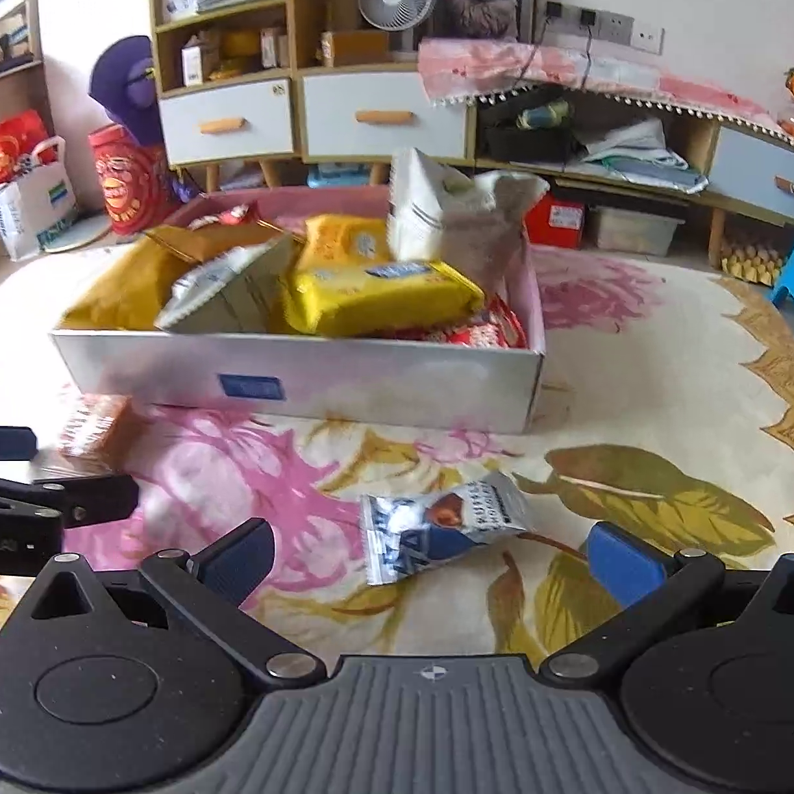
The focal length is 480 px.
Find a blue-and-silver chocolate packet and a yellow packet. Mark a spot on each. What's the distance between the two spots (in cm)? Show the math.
Blue-and-silver chocolate packet: pixel (413, 534), depth: about 16.4 cm
Yellow packet: pixel (392, 297), depth: about 19.9 cm
Difference across the image: about 9.1 cm
Depth difference = 19.9 - 16.4 = 3.5 cm
Distance = sqrt(difference across the image^2 + depth difference^2) = sqrt(9.1^2 + 3.5^2) = 9.7 cm
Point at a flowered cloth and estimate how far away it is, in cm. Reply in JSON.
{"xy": [687, 422], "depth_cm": 22.5}
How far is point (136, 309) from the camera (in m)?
0.209
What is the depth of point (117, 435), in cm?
19.6
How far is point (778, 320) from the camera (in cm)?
31.5
